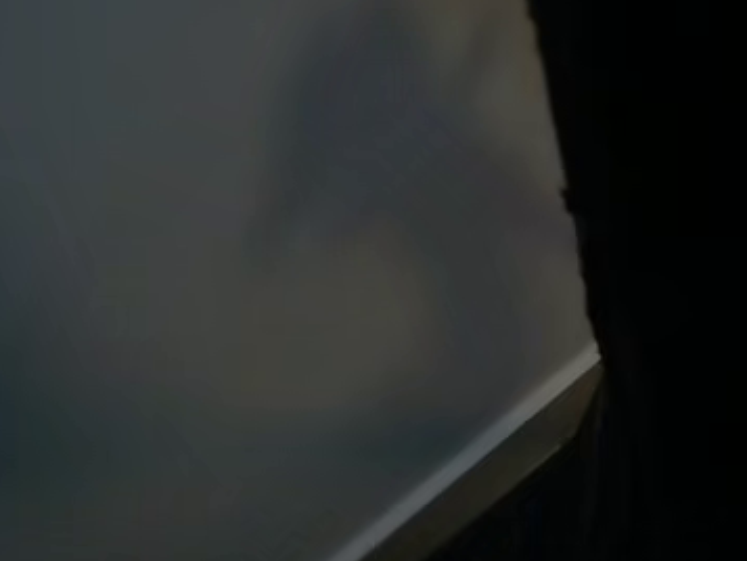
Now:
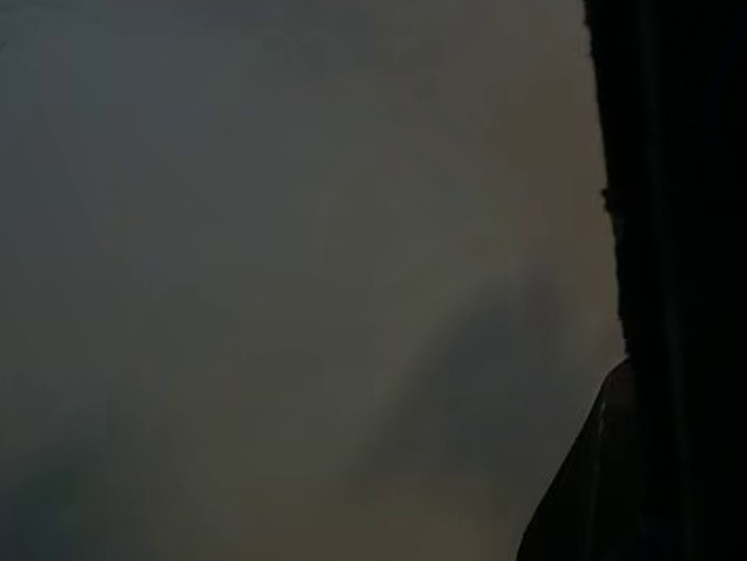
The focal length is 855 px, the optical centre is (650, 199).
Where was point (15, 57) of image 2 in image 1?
out of view
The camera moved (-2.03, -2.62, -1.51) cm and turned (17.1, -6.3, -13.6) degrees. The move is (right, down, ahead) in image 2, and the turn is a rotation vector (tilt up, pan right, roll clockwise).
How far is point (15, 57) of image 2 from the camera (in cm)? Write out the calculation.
Match in image 1: out of view, so can't triangulate
Estimated depth ≈ 29.7 cm
